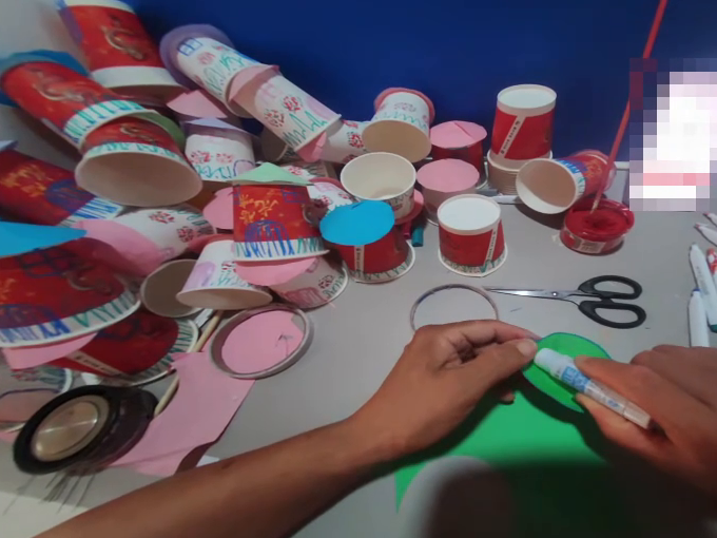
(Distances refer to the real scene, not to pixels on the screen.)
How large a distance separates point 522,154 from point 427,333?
25.6cm

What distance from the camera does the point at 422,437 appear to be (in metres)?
0.18

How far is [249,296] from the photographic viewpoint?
365 millimetres

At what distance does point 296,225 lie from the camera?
0.973 ft

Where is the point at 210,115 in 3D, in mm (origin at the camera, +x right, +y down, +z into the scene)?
(-137, -202, 380)

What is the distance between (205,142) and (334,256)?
18.5 cm

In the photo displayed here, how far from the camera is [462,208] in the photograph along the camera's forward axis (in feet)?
0.89

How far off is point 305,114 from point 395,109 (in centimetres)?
8.3

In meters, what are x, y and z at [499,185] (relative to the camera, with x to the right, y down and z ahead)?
(0.161, -0.131, 0.360)

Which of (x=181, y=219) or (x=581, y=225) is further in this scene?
(x=181, y=219)

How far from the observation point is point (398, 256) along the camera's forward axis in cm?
32.0

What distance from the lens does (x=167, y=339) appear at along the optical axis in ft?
1.14

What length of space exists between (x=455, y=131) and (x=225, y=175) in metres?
0.23

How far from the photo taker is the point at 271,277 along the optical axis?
0.30 m

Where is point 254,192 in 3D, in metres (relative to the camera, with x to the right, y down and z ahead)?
(-0.074, -0.078, 0.287)

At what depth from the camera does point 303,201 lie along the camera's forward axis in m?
0.30

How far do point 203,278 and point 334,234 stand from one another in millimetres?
119

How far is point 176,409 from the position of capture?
0.33 meters

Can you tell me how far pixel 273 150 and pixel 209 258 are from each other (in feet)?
0.64
